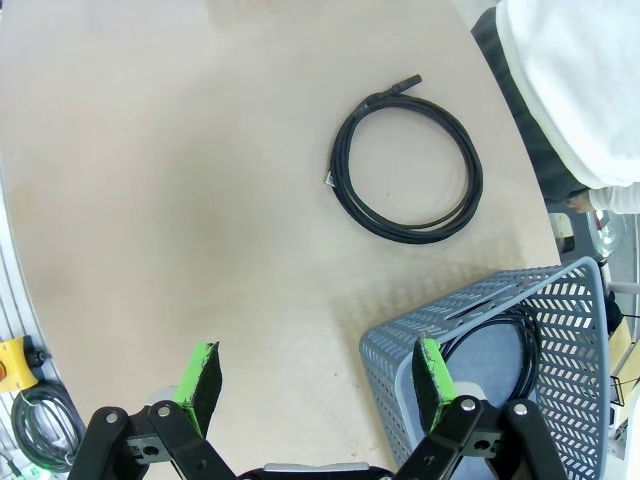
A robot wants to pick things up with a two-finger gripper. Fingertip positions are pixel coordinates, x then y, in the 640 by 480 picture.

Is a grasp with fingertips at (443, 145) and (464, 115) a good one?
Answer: Yes

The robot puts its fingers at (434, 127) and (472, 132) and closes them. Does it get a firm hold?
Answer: No

